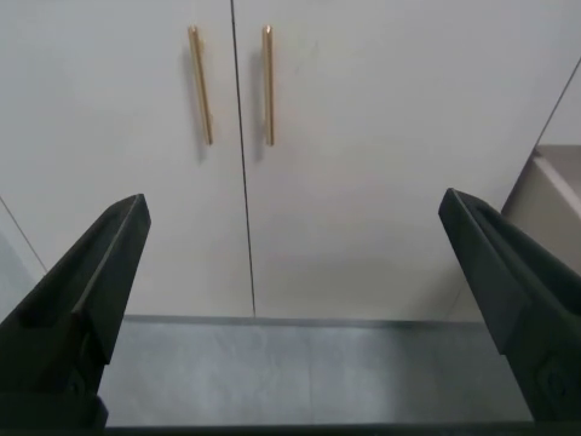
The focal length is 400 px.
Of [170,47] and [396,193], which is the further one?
[396,193]

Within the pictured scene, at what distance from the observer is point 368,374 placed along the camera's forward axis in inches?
36.34

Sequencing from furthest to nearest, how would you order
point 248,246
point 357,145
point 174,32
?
point 248,246 > point 357,145 > point 174,32

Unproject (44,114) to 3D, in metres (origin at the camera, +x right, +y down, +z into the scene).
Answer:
(-0.343, -0.144, 0.523)

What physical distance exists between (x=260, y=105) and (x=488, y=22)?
0.28m

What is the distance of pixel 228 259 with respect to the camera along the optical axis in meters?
0.75

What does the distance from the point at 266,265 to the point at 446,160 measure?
1.218 feet

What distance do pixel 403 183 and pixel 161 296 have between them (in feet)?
1.78

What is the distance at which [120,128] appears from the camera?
0.54 meters

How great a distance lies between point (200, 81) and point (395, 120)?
26.4 centimetres

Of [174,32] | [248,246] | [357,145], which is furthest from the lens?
[248,246]

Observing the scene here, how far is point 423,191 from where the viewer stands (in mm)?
634

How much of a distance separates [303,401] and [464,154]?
0.63 meters

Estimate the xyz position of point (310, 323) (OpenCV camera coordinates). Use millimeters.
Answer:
(50, 274, 1013)

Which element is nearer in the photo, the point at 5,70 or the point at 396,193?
the point at 5,70

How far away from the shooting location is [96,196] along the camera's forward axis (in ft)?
2.06

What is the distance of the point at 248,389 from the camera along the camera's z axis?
89.6cm

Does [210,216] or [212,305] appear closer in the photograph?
[210,216]

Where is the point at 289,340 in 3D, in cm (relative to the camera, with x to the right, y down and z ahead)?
(-0.3, 31.1, 98.6)

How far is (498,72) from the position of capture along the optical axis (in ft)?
1.64

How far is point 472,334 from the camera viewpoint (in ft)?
3.27

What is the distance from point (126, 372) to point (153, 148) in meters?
0.61

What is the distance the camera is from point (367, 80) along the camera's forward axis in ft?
1.65
